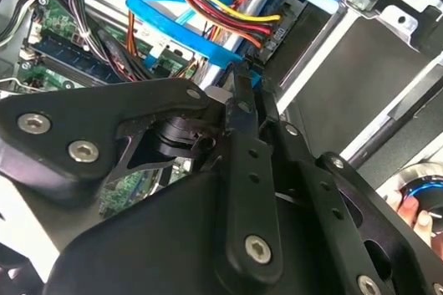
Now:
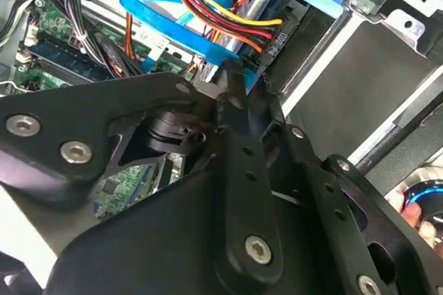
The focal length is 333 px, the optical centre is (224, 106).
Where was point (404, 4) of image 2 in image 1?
[398, 0]
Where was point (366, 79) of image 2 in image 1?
[363, 75]
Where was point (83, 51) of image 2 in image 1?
[86, 48]
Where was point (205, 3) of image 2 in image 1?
[206, 0]
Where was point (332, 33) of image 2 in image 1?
[328, 29]
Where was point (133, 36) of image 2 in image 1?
[135, 33]
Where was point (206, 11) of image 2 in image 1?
[207, 8]
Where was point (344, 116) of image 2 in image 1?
[342, 111]
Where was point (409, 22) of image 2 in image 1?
[403, 18]
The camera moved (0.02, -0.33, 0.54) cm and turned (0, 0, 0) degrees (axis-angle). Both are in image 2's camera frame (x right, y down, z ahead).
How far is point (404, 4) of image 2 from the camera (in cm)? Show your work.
In image 1: (398, 0)
Lens distortion: small
Without the rotation = (398, 0) rotated by (0, 0, 0) degrees = (398, 0)
Parallax in x = 398 - 404 = -6 px, too small to triangulate
Depth ≈ 13.2 cm
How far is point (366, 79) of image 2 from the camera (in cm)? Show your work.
In image 1: (363, 75)
Lens distortion: small
Without the rotation = (363, 75) rotated by (0, 0, 0) degrees = (363, 75)
Parallax in y = 75 - 79 = -4 px, too small to triangulate
Depth ≈ 21.5 cm
